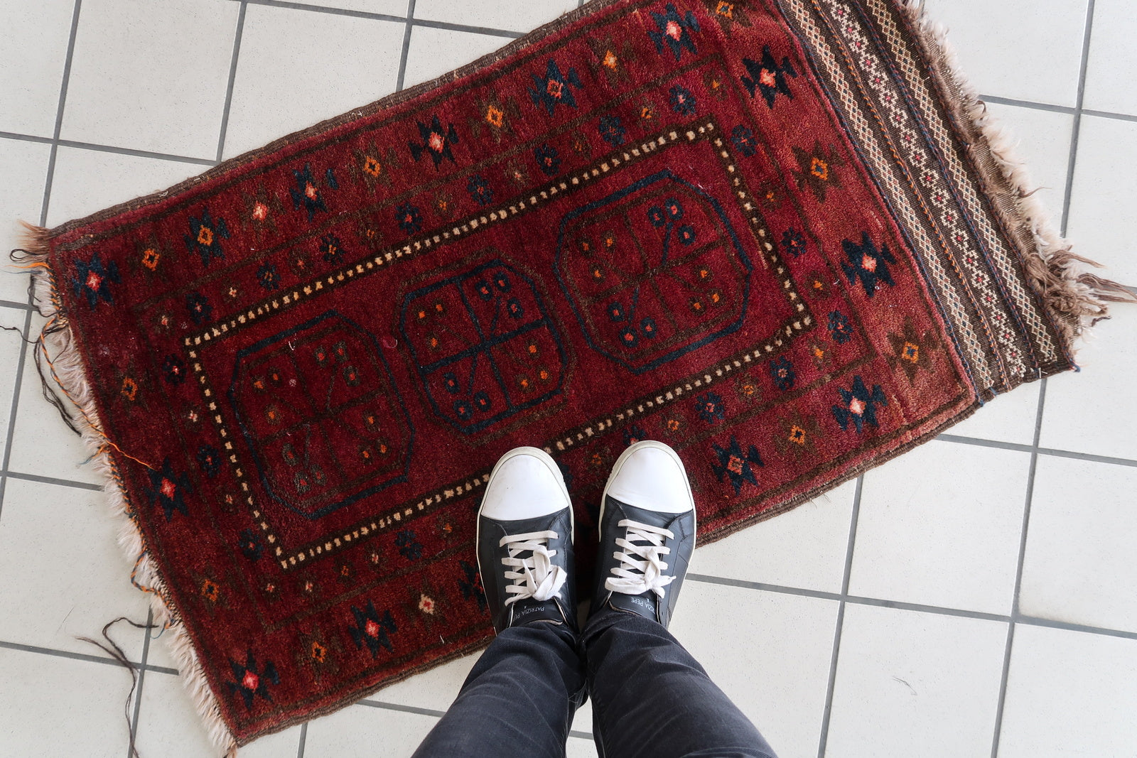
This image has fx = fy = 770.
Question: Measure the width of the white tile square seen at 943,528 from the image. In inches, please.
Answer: 11.4 in.

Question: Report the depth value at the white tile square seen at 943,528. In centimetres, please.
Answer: 119.3 cm.

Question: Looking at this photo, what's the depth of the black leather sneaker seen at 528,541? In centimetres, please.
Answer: 114.7 cm.

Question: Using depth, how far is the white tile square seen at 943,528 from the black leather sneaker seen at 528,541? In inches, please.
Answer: 25.2 in.

